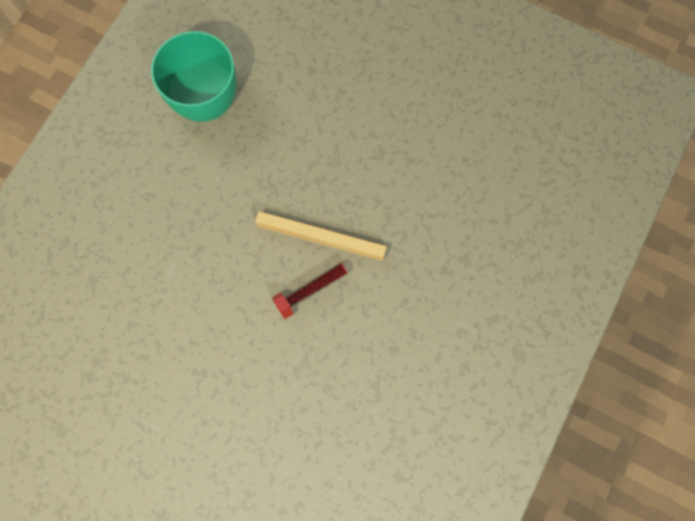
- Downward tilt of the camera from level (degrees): 77
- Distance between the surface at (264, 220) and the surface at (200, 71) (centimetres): 25.8
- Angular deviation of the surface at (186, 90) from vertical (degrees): 90
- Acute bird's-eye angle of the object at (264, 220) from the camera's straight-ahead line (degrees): 76
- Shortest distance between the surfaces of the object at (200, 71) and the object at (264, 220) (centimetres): 15.8
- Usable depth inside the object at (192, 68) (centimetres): 6.4
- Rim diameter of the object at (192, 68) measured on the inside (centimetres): 10.9
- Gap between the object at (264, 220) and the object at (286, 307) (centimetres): 2.2
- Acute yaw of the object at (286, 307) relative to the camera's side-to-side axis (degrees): 32
